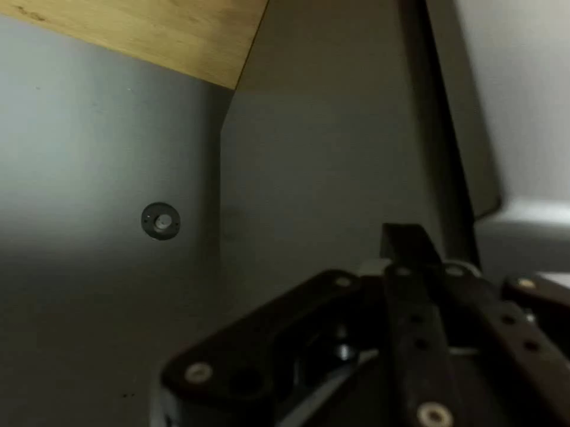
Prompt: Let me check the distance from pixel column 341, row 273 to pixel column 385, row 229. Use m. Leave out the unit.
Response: 0.046

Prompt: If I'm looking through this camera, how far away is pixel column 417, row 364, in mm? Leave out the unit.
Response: 79

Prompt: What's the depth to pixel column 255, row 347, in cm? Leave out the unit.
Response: 9.3

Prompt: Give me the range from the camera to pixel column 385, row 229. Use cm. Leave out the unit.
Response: 16.0

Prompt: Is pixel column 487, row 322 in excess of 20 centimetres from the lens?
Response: No

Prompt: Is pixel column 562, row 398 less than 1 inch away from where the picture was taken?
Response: No

